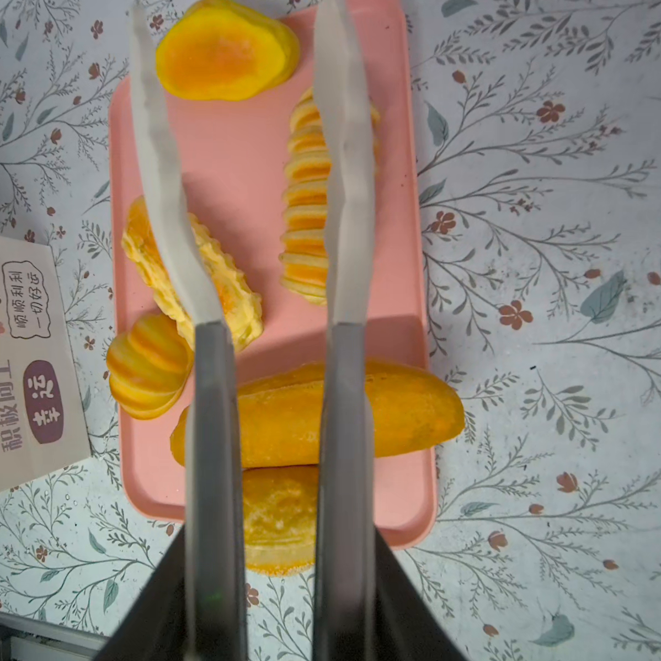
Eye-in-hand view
Would the gripper have to move left or right to meet the pink tray located at 230,136? Answer: left
Would the hand remain short of the pink tray located at 230,136 following a 20 cm forward move along its axis? Yes or no? Answer: yes
how far is the pink tray located at 230,136 off the gripper line vertically in the hand cam
Give it in cm. Answer: up by 7.8 cm
